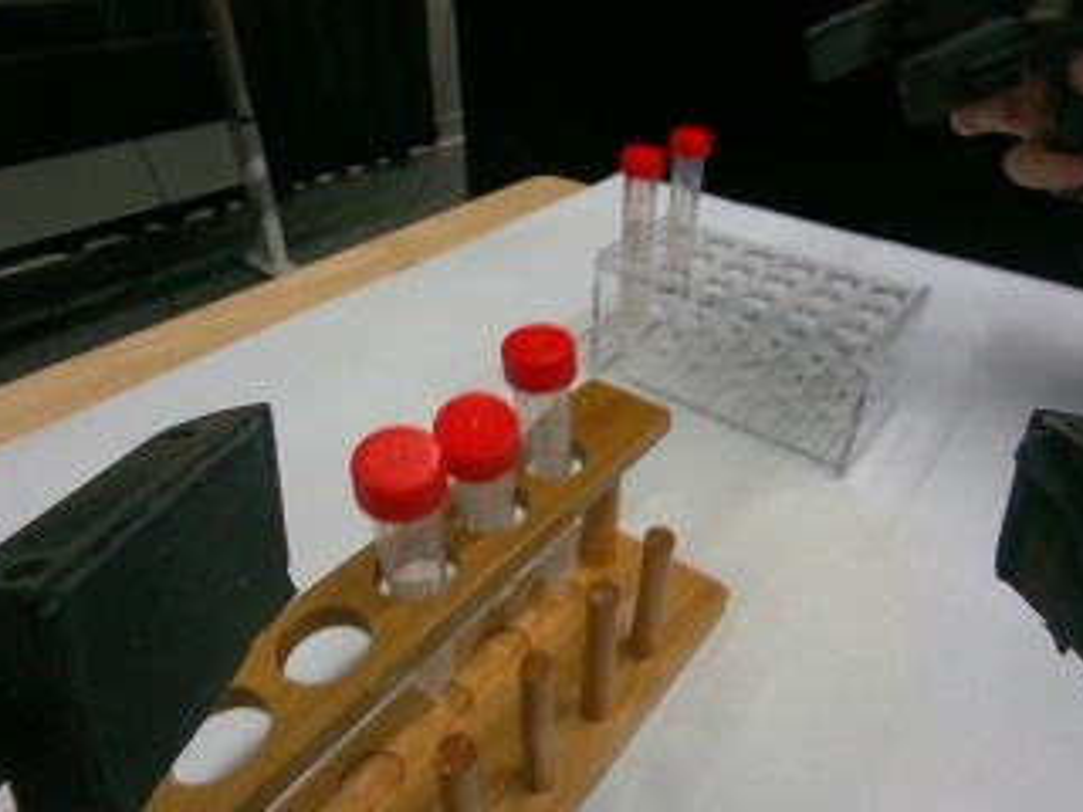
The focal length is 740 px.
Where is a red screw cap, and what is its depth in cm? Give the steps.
Pixel: (401, 475)
Endpoints: (353, 473), (445, 473)
Apparent size = 445 - 353 = 92 px
True size ~ 2.0 cm
Distance = focal length * true size / apparent size = 740 * 2.0 / 92 = 16.1 cm
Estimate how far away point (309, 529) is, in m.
0.326
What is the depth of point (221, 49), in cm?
155.9
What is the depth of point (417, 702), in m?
0.242
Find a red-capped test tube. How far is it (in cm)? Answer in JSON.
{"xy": [475, 424], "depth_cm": 17.7}
